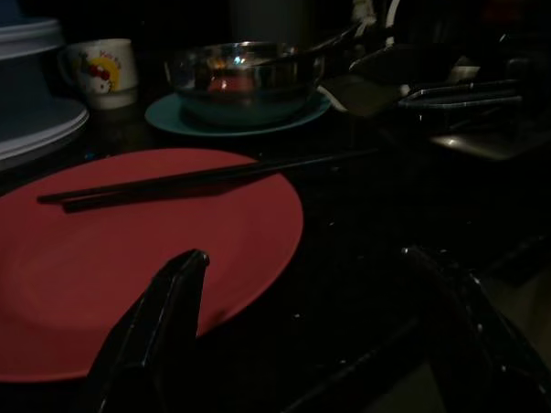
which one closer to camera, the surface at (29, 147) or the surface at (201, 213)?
the surface at (201, 213)
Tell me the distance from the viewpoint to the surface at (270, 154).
343 mm
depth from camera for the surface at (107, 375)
64 mm
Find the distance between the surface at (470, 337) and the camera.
73 mm
